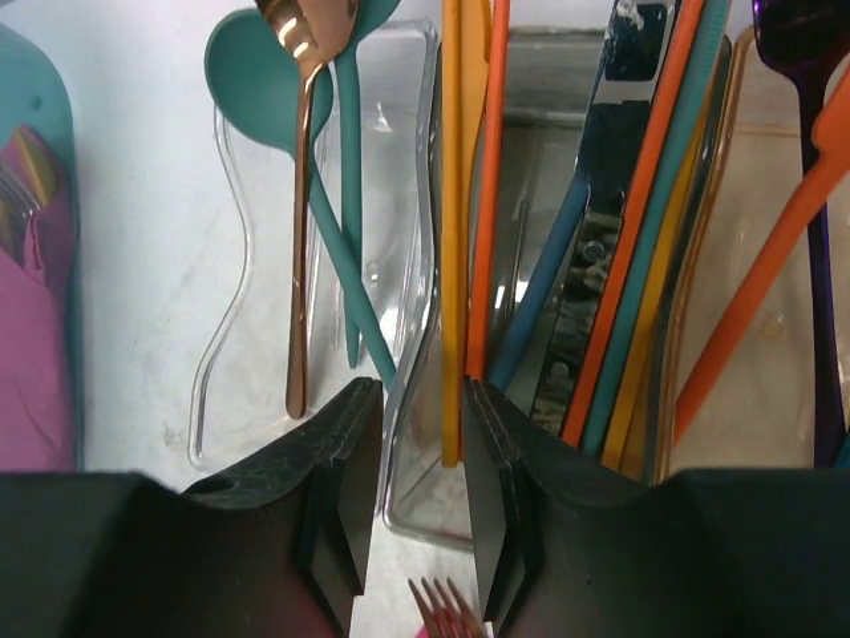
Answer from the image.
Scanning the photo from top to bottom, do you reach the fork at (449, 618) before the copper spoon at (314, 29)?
no
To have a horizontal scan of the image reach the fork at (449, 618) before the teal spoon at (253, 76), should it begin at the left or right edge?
right
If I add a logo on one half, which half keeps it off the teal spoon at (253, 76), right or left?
right
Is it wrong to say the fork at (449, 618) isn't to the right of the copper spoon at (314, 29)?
yes
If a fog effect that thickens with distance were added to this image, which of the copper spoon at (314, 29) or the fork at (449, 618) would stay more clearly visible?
the copper spoon
